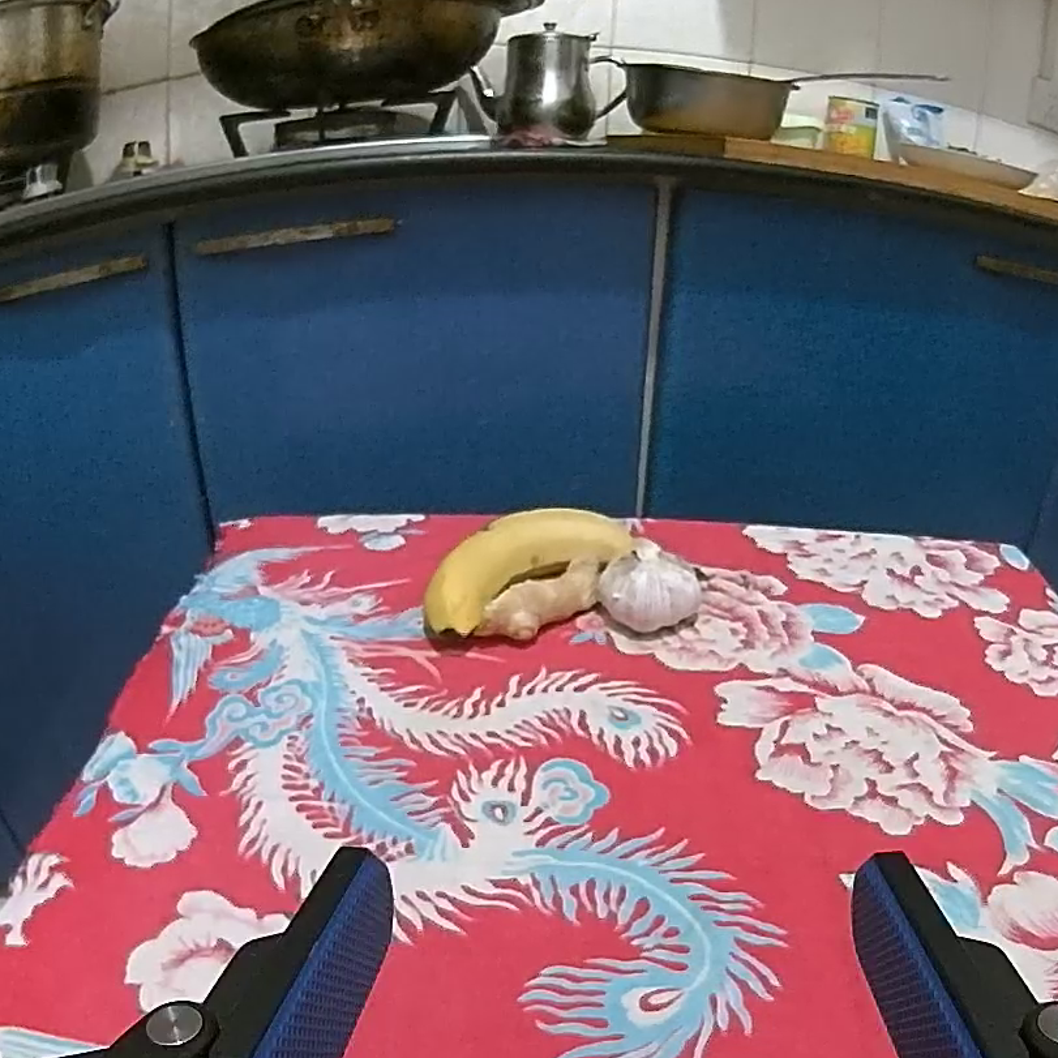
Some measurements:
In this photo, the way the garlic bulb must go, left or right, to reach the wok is left.
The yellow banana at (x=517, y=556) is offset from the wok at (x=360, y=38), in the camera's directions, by 0.170 metres right, 0.478 metres down and 0.071 metres back.
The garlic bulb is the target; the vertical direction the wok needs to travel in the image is down.
